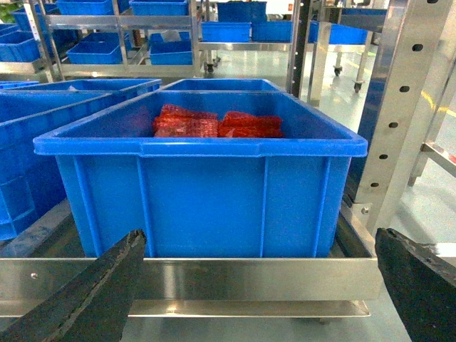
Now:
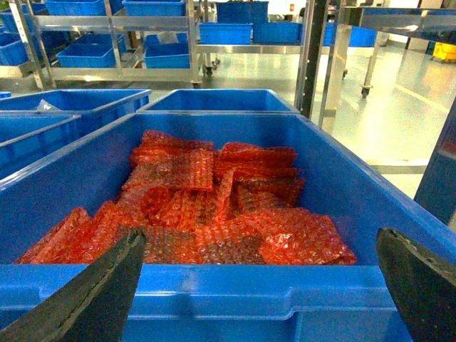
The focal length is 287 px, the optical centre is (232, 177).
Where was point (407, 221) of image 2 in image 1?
[335, 132]
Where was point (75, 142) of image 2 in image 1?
[119, 103]
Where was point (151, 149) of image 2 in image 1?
[169, 117]
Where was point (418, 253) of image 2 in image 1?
on the gripper
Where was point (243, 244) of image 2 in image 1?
hidden
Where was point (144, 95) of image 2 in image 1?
[156, 83]
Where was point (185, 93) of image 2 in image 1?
[192, 82]
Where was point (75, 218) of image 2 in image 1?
hidden
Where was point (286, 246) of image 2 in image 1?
hidden
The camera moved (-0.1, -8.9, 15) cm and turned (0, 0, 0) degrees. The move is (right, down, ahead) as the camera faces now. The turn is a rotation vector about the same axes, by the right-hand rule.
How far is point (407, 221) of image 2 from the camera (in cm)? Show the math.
Same point in image 1: (335, 132)
Lens distortion: small
With the camera's turn undone = (335, 132) rotated by (0, 0, 0) degrees = (335, 132)
Parallax in y = 132 − 221 = -89 px
Pixels from centre = 132 − 177 = -45 px
Depth = (focal length × move down − pixels from centre × move ahead) ÷ parallax = (287 × (-8.9) − (-45) × 15) ÷ (-89) = (-2554.3 − (-675)) ÷ (-89) = -1879.3 ÷ (-89) = 21.1 cm
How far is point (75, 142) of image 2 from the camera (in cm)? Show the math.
Same point in image 1: (119, 103)
Lens distortion: small
With the camera's turn undone = (119, 103) rotated by (0, 0, 0) degrees = (119, 103)
Parallax in x = 119 − 75 = 44 px
Pixels from centre = 119 − 232 = -113 px
Depth = (focal length × move right − pixels from centre × move ahead) ÷ parallax = (287 × (-0.1) − (-113) × 15) ÷ 44 = (-28.7 − (-1695)) ÷ 44 = 1666.3 ÷ 44 = 37.9 cm
